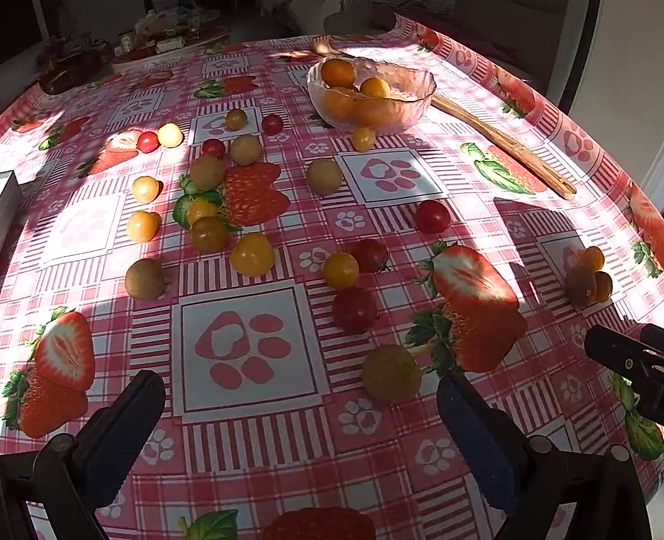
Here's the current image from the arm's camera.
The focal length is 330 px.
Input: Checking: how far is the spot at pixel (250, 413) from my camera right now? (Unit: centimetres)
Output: About 13.6 centimetres.
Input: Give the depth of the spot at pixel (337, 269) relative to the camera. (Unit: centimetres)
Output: About 17.0 centimetres.
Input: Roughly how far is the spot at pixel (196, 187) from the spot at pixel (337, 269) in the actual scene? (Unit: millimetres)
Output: About 129 millimetres.
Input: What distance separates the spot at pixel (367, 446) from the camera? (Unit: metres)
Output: About 0.130 metres.
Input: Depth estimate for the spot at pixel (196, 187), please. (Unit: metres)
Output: About 0.222 metres.
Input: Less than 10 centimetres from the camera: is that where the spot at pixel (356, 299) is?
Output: No.
